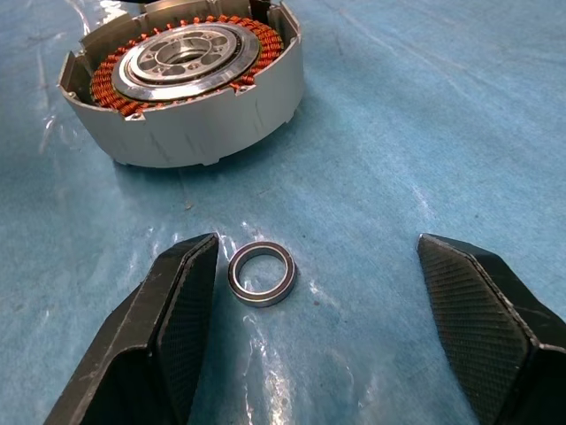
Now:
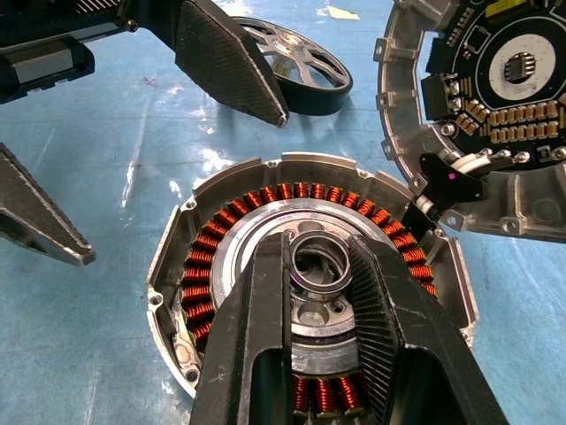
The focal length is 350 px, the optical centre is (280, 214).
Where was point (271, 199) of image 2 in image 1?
[145, 38]
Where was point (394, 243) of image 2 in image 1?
[245, 27]
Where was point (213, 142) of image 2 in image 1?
hidden
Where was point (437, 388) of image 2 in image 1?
on the gripper
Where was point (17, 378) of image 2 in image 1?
out of view
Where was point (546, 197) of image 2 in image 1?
out of view
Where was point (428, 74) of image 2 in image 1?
out of view
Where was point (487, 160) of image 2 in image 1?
out of view
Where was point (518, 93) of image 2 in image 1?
out of view
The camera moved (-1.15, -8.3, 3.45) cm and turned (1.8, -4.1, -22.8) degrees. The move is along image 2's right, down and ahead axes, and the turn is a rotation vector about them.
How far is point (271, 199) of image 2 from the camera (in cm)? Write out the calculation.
In image 1: (145, 38)
Lens distortion: small
Corrected for the turn = (145, 38) rotated by (-1.8, 4.1, 22.8) degrees = (248, 22)
Parallax in y = 22 − 199 = -177 px
Pixels from centre = 22 − 214 = -192 px
Depth = (focal length × move down − pixels from centre × move ahead) / parallax = (350 × (-8.3) − (-192) × 3.45) / (-177) = (-2905 − (-662.4)) / (-177) = -2242.6 / (-177) = 12.7 cm
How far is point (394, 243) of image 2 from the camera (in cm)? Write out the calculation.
In image 1: (245, 27)
Lens distortion: small
Corrected for the turn = (245, 27) rotated by (-1.8, 4.1, 22.8) degrees = (342, 46)
Parallax in y = 46 − 243 = -197 px
Pixels from centre = 46 − 214 = -168 px
Depth = (focal length × move down − pixels from centre × move ahead) / parallax = (350 × (-8.3) − (-168) × 3.45) / (-197) = (-2905 − (-579.6)) / (-197) = -2325.4 / (-197) = 11.8 cm
